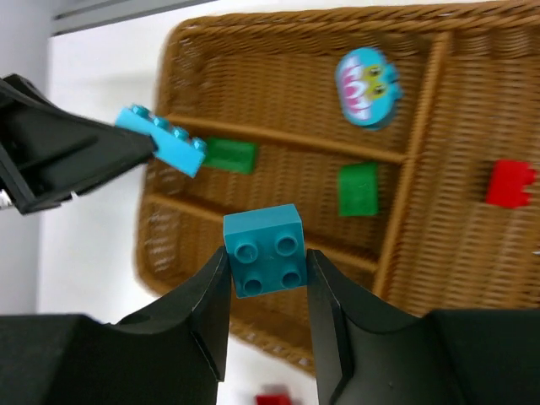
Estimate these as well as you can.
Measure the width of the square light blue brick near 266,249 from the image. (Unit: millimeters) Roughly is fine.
Around 31 millimeters.
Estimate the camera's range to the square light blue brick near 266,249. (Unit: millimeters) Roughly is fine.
Around 133 millimeters.
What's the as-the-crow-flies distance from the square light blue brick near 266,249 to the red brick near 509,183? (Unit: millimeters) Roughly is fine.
Around 187 millimeters.
